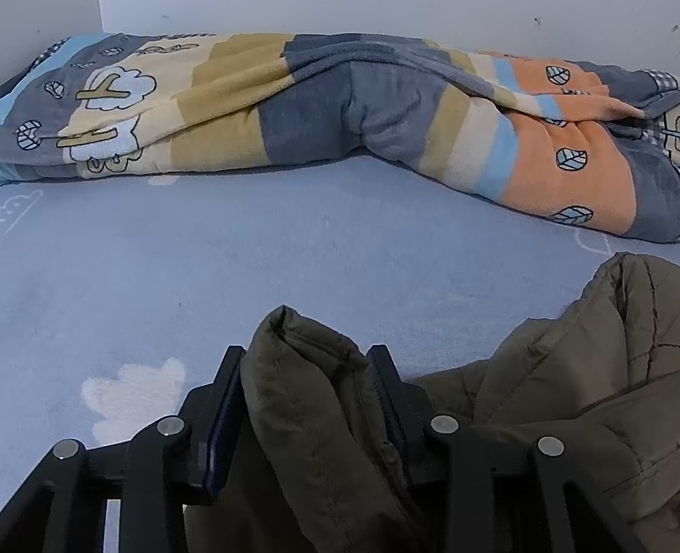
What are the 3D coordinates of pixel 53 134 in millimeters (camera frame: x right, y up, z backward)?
(-372, 185, -340)

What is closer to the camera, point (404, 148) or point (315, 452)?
point (315, 452)

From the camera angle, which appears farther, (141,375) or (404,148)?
(404,148)

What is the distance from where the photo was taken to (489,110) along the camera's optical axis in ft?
1.105

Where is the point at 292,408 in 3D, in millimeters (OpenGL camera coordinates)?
(-12, -34, -89)

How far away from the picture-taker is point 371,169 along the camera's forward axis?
1.350 feet

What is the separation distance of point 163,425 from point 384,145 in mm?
378

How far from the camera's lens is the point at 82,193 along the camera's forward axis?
0.371 meters

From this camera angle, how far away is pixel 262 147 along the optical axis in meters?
0.361

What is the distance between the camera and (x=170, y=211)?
1.122 feet

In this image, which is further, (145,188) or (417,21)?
(417,21)

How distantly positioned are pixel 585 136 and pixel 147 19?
0.968 metres

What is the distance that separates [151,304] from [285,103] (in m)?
0.239

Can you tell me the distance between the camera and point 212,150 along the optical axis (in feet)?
1.191

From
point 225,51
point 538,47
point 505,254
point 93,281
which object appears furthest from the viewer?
point 538,47

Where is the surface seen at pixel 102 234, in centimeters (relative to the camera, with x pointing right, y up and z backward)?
(-24.3, 4.2, -31.5)

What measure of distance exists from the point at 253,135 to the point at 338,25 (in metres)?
0.517

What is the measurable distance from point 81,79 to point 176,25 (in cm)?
44.1

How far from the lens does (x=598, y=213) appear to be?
12.72 inches

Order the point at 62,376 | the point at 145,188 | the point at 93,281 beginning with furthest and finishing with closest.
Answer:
the point at 145,188, the point at 93,281, the point at 62,376

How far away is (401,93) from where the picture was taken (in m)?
0.335

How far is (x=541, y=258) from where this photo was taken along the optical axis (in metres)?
0.314

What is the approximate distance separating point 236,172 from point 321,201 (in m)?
0.118
